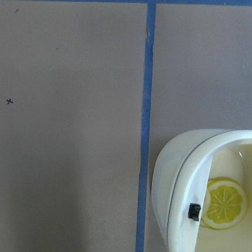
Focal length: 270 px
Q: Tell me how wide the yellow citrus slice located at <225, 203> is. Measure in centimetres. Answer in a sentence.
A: Edge to edge, the yellow citrus slice located at <225, 203> spans 4.6 centimetres.
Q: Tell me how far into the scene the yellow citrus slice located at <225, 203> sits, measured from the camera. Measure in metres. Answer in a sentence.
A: The yellow citrus slice located at <225, 203> lies at roughly 0.327 metres from the camera.
